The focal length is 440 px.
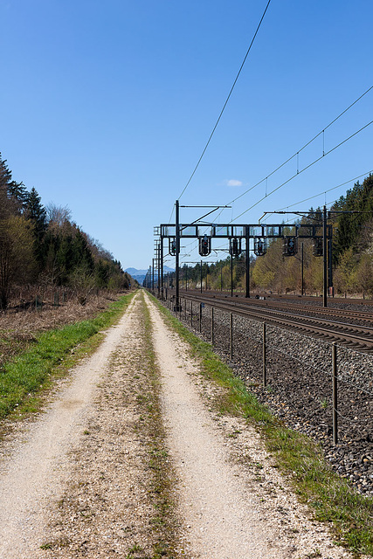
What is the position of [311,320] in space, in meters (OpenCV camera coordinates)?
(6.15, 2.00, 21.83)

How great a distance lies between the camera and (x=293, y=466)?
5.78 meters

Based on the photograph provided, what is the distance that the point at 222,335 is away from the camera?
2038cm

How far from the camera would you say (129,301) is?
197 ft

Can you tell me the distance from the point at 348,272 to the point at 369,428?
186 ft

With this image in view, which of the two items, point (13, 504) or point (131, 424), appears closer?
point (13, 504)

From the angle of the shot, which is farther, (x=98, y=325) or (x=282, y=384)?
(x=98, y=325)

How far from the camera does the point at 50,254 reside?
180 feet

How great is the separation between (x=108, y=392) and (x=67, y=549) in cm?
607

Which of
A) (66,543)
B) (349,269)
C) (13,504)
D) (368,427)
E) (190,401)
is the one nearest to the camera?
(66,543)

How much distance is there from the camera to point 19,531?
4.18 metres

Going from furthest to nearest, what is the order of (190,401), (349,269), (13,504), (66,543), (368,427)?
(349,269), (190,401), (368,427), (13,504), (66,543)

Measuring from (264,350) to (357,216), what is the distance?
6409 centimetres

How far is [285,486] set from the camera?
523 cm

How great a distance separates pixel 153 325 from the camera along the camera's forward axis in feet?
85.6

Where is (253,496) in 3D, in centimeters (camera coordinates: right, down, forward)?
(75, 243, 495)

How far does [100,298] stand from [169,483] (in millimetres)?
48052

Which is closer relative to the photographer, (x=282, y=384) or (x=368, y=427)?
(x=368, y=427)

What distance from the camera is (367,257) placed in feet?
178

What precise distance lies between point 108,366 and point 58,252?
44767 millimetres

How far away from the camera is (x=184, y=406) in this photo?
347 inches

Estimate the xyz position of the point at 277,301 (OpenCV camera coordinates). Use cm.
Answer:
(918, 225, 4478)

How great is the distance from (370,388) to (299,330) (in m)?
7.68
